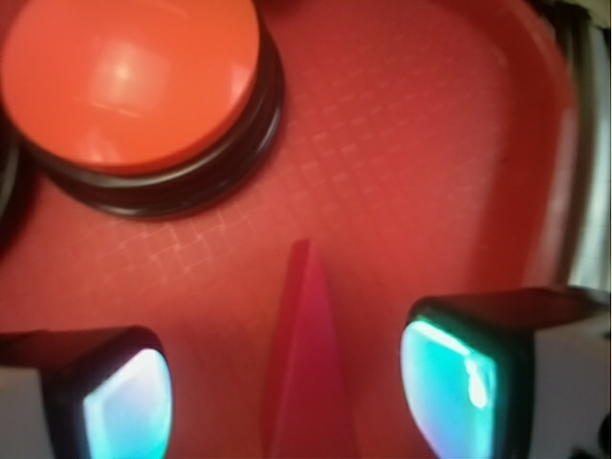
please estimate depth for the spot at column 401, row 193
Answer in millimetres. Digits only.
114
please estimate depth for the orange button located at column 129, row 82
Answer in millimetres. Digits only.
75
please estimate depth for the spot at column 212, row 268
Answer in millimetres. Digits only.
105
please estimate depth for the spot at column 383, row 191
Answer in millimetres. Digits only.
114
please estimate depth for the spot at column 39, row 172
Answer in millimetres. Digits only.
103
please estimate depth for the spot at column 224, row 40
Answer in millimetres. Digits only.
79
